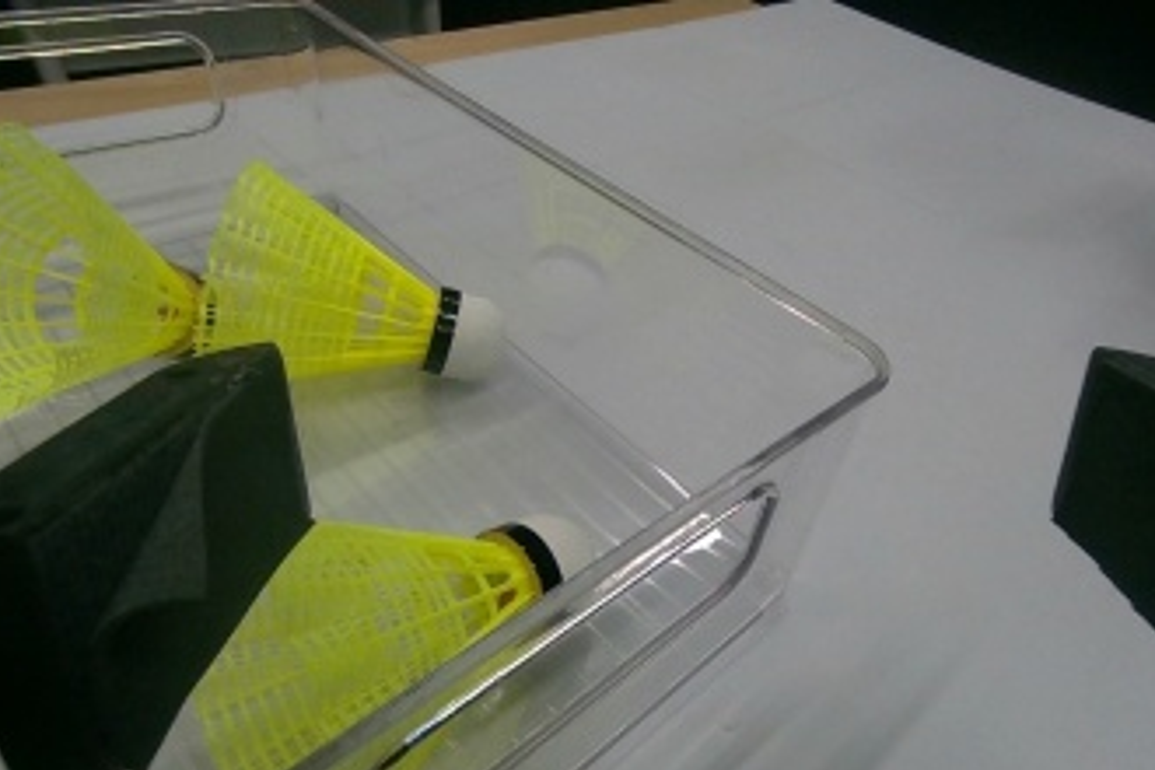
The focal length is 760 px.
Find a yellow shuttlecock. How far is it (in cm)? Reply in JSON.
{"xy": [47, 302], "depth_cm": 19.4}
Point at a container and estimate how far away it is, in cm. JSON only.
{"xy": [656, 425], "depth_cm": 22.5}
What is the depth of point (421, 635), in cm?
14.8
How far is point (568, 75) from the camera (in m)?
0.471
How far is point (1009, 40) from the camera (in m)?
0.649
